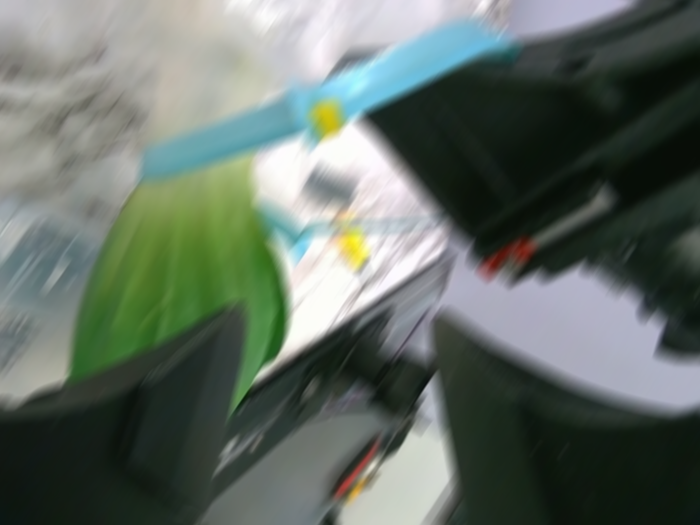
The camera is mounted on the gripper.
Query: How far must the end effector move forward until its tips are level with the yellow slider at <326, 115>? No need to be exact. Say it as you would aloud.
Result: Thirteen millimetres
